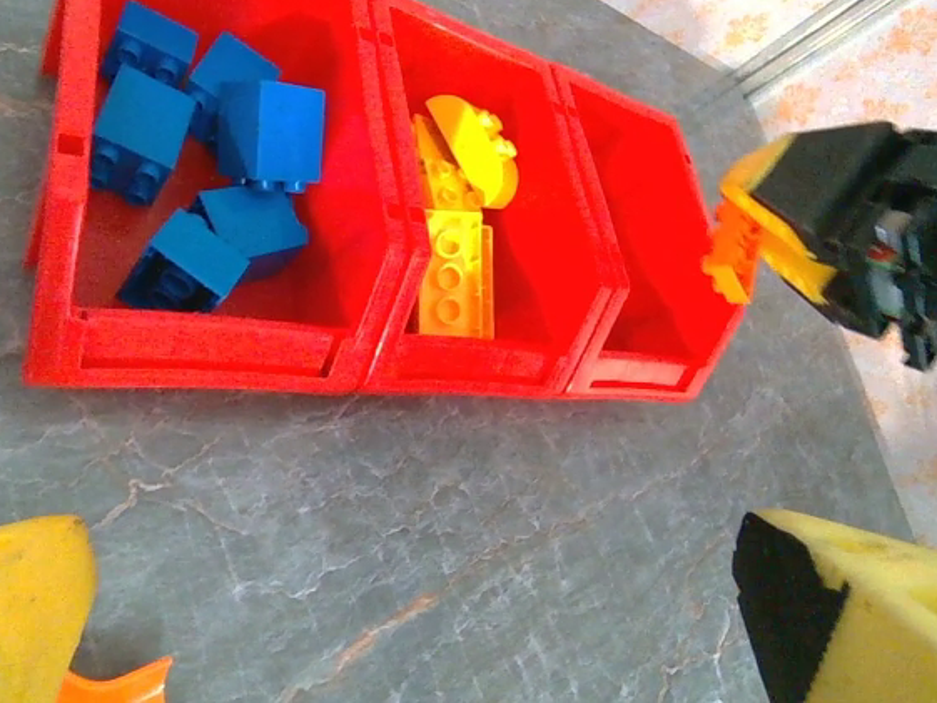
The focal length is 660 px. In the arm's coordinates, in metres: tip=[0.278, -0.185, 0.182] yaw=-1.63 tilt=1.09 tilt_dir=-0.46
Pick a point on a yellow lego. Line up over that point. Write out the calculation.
Yellow lego: pixel (470, 131)
Going straight down, the gripper lands at: (109, 611)
Gap right in the picture ≈ 0.116 m
Gap up in the picture ≈ 0.222 m
Picture right, in the arm's axes = (cos(yaw), sin(yaw)) = (cos(-1.63), sin(-1.63)) = (-0.059, -0.998)
Picture up, in the arm's axes = (-sin(yaw), cos(yaw)) = (0.998, -0.059)
Move = gap right × picture right + gap up × picture up = 0.116 × (-0.059, -0.998) + 0.222 × (0.998, -0.059) = (0.215, -0.129) m
Target = tip + move = (0.278, -0.185) + (0.215, -0.129) = (0.493, -0.314) m
Length of the move = √(0.215² + (-0.129)²) = 0.251 m
Lined up already (within 0.02 m)? 0.251 ≥ 0.02, so no
